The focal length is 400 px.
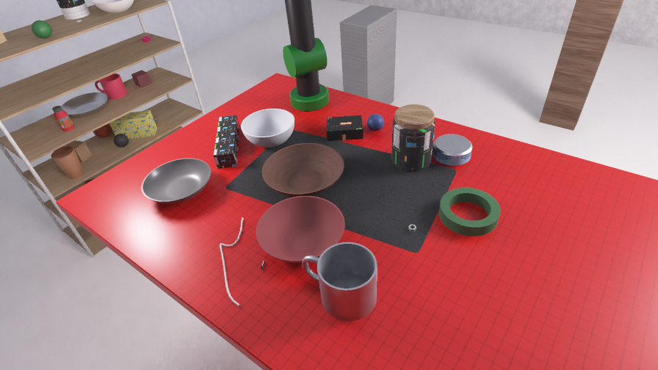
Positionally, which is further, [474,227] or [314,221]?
[314,221]

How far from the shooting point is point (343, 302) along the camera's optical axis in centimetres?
59.9

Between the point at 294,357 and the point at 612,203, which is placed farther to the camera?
the point at 612,203

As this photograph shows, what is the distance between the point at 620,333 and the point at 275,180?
0.66 metres

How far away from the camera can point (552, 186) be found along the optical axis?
0.83 m

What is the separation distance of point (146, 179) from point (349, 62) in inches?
61.13

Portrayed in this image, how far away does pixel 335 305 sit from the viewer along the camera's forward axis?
611mm

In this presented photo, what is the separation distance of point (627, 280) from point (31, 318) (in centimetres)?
184.8

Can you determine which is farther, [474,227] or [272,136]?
[272,136]

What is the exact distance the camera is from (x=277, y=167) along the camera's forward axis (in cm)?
91.3

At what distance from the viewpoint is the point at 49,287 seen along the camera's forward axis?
162.2 centimetres

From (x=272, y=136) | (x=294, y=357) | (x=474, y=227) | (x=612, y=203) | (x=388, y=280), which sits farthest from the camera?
(x=272, y=136)

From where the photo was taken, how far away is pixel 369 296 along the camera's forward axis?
1.999ft

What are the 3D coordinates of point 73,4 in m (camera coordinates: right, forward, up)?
(-0.937, 1.484, 0.662)

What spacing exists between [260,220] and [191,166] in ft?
0.94

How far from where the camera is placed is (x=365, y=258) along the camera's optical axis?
0.65 metres

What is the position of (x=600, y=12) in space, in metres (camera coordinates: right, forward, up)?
(1.216, 1.811, 0.775)

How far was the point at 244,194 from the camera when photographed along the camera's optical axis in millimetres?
878

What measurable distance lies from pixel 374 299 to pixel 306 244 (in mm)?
177

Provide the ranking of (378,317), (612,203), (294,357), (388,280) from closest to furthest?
(294,357), (378,317), (388,280), (612,203)

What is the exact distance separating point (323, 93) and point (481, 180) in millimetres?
499

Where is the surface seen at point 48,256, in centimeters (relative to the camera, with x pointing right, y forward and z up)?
(-121.3, 175.1, -31.0)

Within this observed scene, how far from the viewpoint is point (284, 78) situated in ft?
4.28
